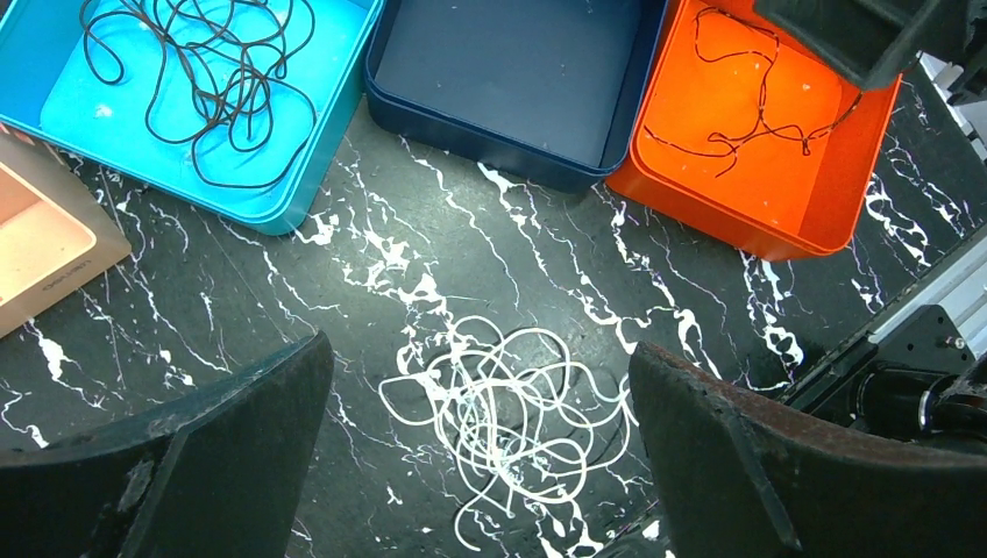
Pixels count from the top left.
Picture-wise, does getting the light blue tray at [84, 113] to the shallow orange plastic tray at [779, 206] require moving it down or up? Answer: down
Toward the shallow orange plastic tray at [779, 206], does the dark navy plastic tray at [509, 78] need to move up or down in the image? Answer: down
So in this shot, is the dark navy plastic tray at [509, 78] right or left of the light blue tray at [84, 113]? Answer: right
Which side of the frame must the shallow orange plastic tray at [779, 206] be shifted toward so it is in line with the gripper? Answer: left
